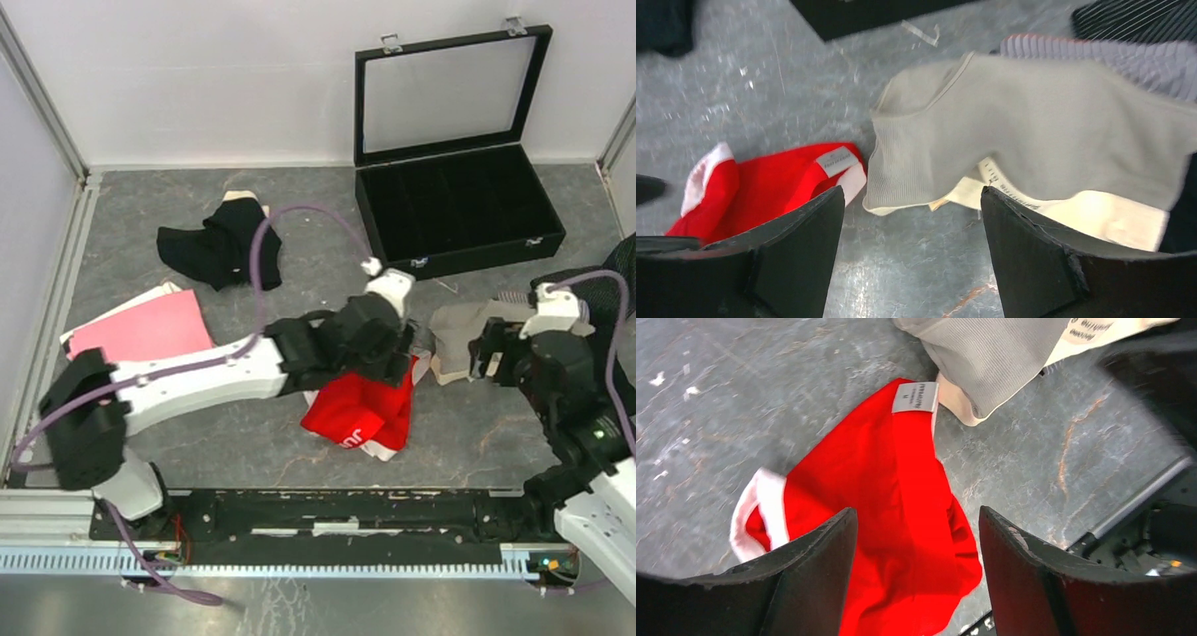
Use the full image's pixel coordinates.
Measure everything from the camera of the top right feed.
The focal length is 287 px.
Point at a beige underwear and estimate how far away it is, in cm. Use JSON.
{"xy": [1033, 132], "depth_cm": 21.2}
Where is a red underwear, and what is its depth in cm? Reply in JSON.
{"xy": [768, 186], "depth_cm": 30.8}
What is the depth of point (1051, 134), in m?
0.21
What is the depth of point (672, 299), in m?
0.05
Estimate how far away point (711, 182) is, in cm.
28.7
